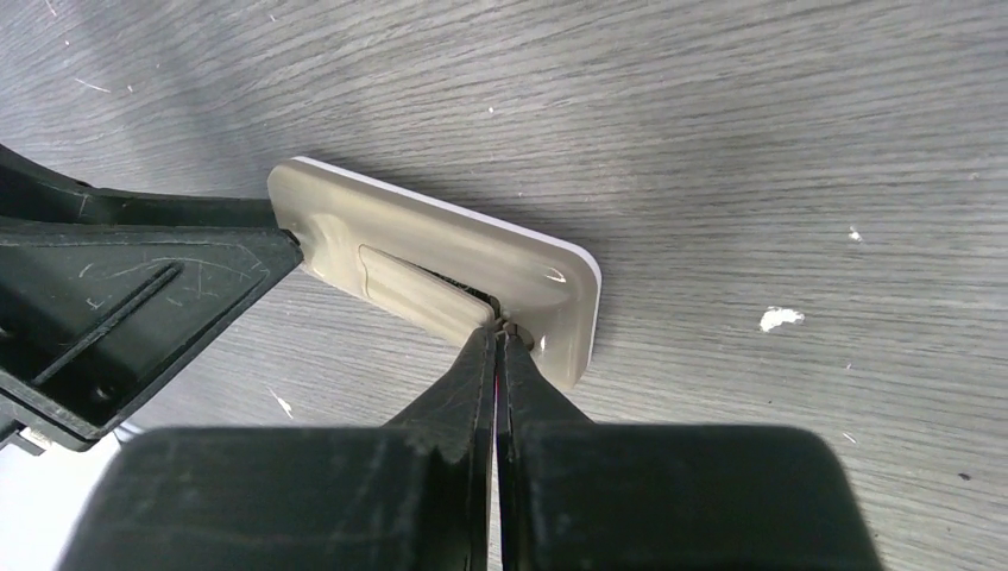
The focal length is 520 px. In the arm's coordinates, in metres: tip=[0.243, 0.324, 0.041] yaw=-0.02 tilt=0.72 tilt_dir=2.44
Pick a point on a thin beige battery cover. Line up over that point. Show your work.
Thin beige battery cover: pixel (376, 231)
Spot straight below the gripper: (545, 307)
Offset right in the image ≈ -0.050 m
Offset up in the image ≈ 0.023 m
Image right, in the arm's axes = (cos(yaw), sin(yaw)) = (cos(-0.02), sin(-0.02)) = (1.000, -0.020)
Image up, in the arm's axes = (-sin(yaw), cos(yaw)) = (0.020, 1.000)
Move = offset right × image right + offset up × image up = -0.050 × (1.000, -0.020) + 0.023 × (0.020, 1.000) = (-0.050, 0.024) m
Goal = tip + move = (0.243, 0.324) + (-0.050, 0.024) = (0.193, 0.348) m
Distance to move = √((-0.050)² + 0.024²) = 0.055 m
Lined up to begin with (within 0.02 m)? 0.055 ≥ 0.02, so no
